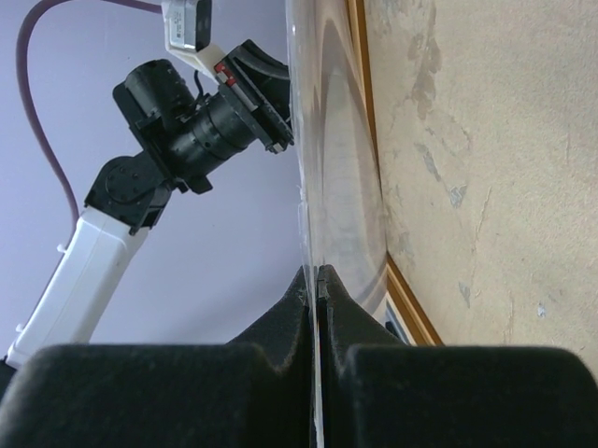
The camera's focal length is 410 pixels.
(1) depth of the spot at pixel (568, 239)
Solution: Maybe 15.4 centimetres.
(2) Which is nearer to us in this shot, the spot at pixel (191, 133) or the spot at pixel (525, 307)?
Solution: The spot at pixel (525, 307) is nearer.
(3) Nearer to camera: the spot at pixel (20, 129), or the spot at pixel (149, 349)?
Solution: Pretty sure it's the spot at pixel (149, 349).
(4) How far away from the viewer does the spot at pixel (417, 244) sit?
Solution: 34.7 centimetres, roughly.
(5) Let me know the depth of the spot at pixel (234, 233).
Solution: The camera is 66.6 centimetres from the spot at pixel (234, 233).
